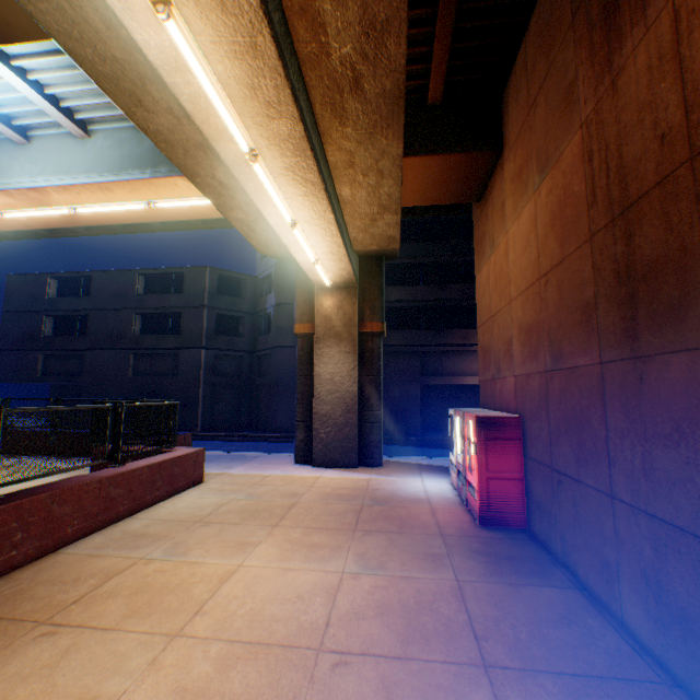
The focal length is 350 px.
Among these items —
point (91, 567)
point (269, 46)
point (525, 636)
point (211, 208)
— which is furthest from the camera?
point (211, 208)

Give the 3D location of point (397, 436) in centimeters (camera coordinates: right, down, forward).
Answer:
(292, 534, 2150)

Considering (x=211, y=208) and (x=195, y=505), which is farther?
(x=211, y=208)

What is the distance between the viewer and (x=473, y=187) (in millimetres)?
8922

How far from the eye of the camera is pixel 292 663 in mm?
3182

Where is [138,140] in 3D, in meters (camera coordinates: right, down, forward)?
(-5.32, -5.26, 8.80)

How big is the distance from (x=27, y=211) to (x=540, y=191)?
13.3 metres

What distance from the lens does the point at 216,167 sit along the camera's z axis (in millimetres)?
6867

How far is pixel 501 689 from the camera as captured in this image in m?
2.91

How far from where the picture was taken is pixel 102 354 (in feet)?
84.2

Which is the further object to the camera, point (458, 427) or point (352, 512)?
point (458, 427)

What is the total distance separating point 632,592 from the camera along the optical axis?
3.54m

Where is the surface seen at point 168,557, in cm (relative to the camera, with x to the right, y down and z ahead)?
(-270, 309, 521)

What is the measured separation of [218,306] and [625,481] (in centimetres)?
2573

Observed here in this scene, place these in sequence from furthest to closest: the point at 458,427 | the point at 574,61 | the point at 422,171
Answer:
the point at 458,427, the point at 422,171, the point at 574,61

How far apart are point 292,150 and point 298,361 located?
800 centimetres

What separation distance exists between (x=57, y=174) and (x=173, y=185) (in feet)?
9.96

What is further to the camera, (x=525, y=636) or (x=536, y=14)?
(x=536, y=14)

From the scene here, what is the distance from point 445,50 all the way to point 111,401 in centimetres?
1148

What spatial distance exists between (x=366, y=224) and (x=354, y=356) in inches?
174

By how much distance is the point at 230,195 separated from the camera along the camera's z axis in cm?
782

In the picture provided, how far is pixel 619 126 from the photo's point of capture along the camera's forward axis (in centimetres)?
367

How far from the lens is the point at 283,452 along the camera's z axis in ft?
55.2
